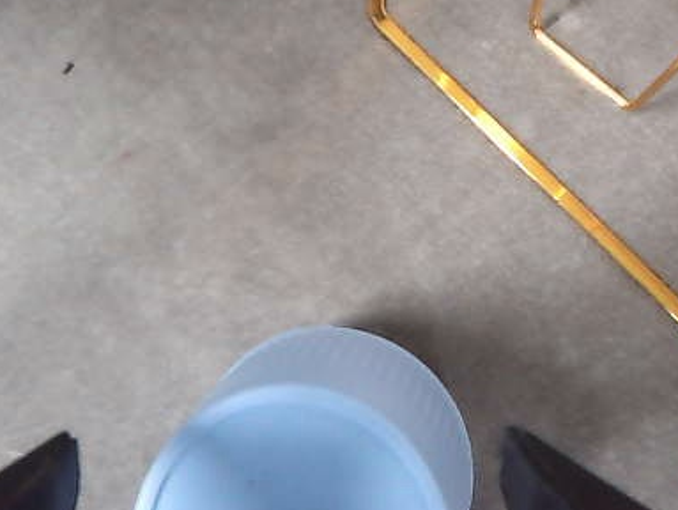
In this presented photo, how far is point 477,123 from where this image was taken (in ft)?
0.96

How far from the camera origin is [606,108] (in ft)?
0.95

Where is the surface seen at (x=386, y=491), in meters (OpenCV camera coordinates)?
(0.009, 0.045, 0.152)

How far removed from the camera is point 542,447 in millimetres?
114

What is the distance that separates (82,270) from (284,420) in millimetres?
170

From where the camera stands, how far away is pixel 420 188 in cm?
29.1

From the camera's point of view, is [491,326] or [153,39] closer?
[491,326]

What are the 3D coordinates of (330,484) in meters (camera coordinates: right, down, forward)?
(-0.002, 0.044, 0.152)

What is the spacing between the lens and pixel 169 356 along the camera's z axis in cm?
28.9

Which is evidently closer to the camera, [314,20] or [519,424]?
[519,424]

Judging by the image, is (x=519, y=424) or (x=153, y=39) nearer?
(x=519, y=424)

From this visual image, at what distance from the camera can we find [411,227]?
289mm

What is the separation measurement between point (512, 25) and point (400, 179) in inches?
2.71

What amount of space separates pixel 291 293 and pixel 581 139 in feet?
0.38

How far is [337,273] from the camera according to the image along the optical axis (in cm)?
28.9

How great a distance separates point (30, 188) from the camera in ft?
0.99

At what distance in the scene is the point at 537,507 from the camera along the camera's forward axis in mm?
107

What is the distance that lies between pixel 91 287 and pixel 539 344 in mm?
164

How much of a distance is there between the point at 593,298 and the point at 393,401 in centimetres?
13.7

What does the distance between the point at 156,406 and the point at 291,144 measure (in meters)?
0.11

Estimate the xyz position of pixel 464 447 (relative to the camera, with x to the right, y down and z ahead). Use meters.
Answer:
(0.034, 0.053, 0.222)
